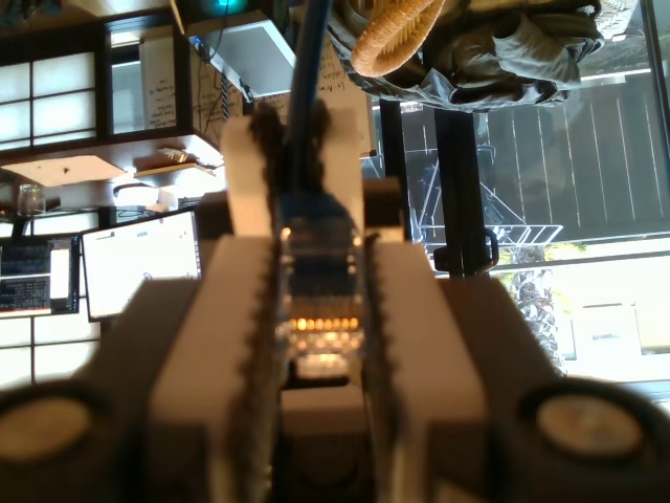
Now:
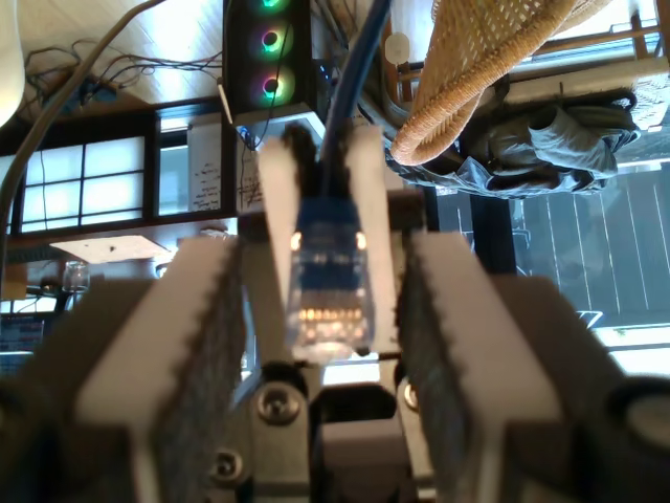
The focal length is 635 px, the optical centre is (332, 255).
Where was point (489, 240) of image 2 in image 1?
[453, 156]
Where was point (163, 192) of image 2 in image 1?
[117, 111]
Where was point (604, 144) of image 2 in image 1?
[568, 53]
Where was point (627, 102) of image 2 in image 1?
[592, 9]
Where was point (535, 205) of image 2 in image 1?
[499, 120]
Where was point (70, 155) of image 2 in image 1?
[17, 74]
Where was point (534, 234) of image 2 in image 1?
[499, 150]
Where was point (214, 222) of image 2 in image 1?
[170, 140]
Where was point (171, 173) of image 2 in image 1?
[124, 91]
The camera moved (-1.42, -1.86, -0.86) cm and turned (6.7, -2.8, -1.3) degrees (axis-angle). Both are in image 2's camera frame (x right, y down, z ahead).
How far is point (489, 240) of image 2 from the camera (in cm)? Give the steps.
Match in image 1: (453, 156)
Lens distortion: small
Corrected for the turn = (453, 156) rotated by (-6.7, 2.8, 1.3) degrees = (485, 234)
Parallax in y = 234 - 240 = -6 px, too small to triangulate
Depth ≈ 232.1 cm
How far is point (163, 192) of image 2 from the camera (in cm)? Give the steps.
Match in image 1: (117, 111)
Lens distortion: small
Corrected for the turn = (117, 111) rotated by (-6.7, 2.8, 1.3) degrees = (157, 185)
Parallax in y = 185 - 192 = -7 px, too small to triangulate
Depth ≈ 231.9 cm
